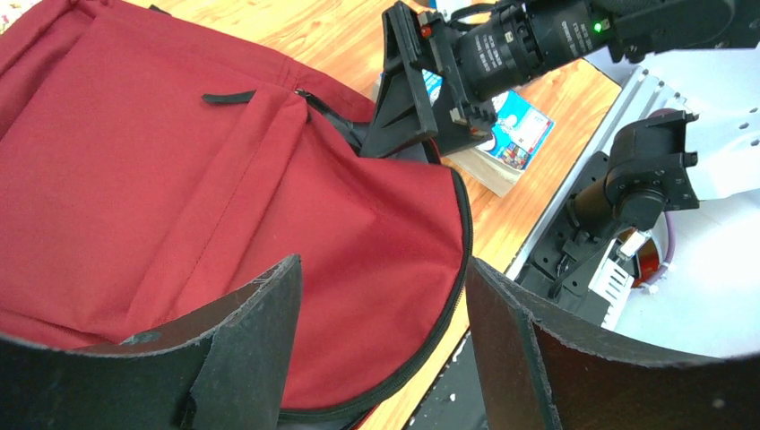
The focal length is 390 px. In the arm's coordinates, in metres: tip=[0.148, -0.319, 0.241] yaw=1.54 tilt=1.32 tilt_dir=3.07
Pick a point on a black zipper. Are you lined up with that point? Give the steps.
Black zipper: pixel (375, 396)
Spot straight below the gripper: (344, 327)
Offset right in the image ~ 0.023 m
Offset up in the image ~ -0.046 m
Image right, in the arm's axes = (cos(yaw), sin(yaw)) = (cos(1.54), sin(1.54)) = (0.031, 1.000)
Image up, in the arm's axes = (-sin(yaw), cos(yaw)) = (-1.000, 0.031)
Move = offset right * image right + offset up * image up = 0.023 * (0.031, 1.000) + (-0.046) * (-1.000, 0.031) = (0.047, 0.022) m
Goal = tip + move = (0.148, -0.319) + (0.047, 0.022) = (0.195, -0.297) m
Distance to move = sqrt(0.047**2 + 0.022**2) = 0.052 m
Lined up (within 0.02 m)? 0.052 >= 0.02, so no
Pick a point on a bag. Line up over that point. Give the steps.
Bag: pixel (172, 187)
Spot straight below the gripper: (344, 327)
Offset right in the image ~ -0.137 m
Offset up in the image ~ 0.096 m
Image right, in the arm's axes = (cos(yaw), sin(yaw)) = (cos(1.54), sin(1.54)) = (0.031, 1.000)
Image up, in the arm's axes = (-sin(yaw), cos(yaw)) = (-1.000, 0.031)
Move = offset right * image right + offset up * image up = -0.137 * (0.031, 1.000) + 0.096 * (-1.000, 0.031) = (-0.100, -0.134) m
Goal = tip + move = (0.148, -0.319) + (-0.100, -0.134) = (0.048, -0.453) m
Distance to move = sqrt((-0.100)**2 + (-0.134)**2) = 0.167 m
Lined up before moving (within 0.02 m)? 0.167 >= 0.02, so no
